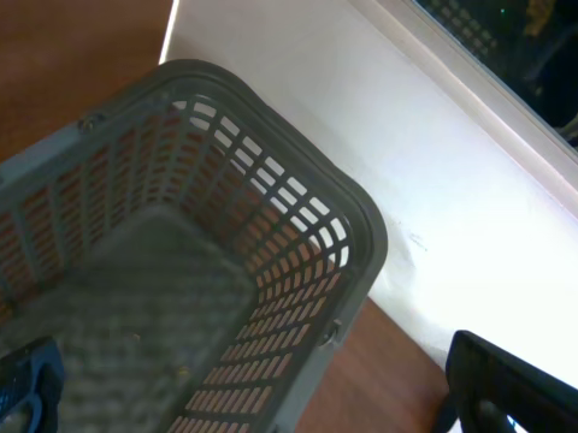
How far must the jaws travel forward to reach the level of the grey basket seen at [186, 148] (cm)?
42.8cm

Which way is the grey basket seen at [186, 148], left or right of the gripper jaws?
left

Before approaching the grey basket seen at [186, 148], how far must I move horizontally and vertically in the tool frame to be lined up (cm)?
left: 9.5cm; down: 7.2cm

